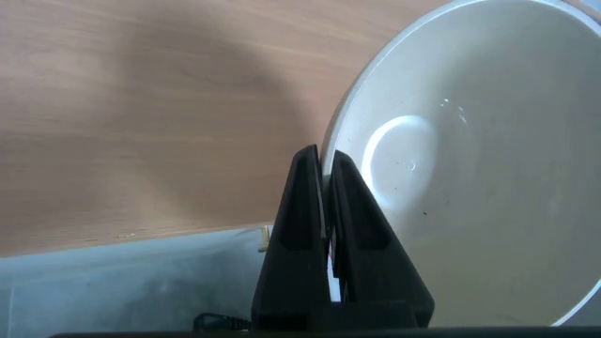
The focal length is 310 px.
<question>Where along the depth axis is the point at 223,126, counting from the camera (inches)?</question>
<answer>8 inches</answer>
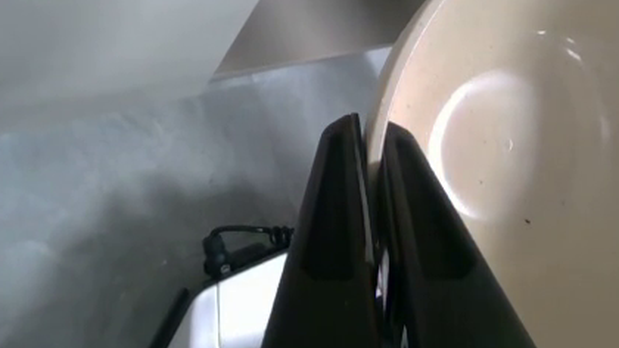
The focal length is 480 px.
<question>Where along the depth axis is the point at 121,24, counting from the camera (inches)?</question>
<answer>15 inches</answer>
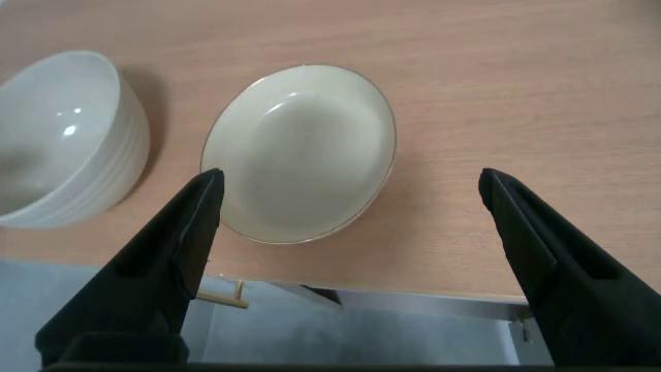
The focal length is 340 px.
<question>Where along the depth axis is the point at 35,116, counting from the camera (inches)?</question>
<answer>12 inches</answer>
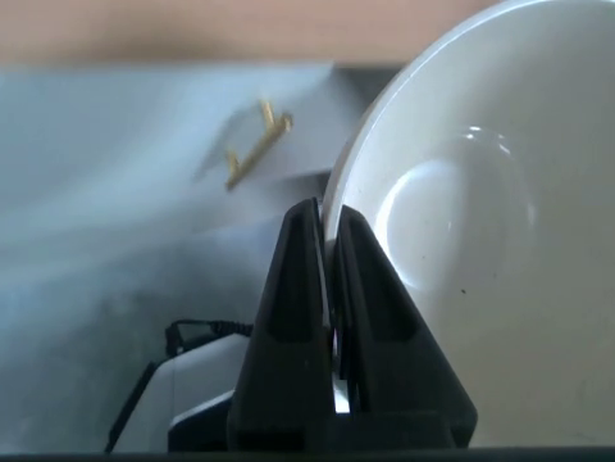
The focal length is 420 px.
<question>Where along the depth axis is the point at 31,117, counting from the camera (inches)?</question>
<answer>9 inches</answer>
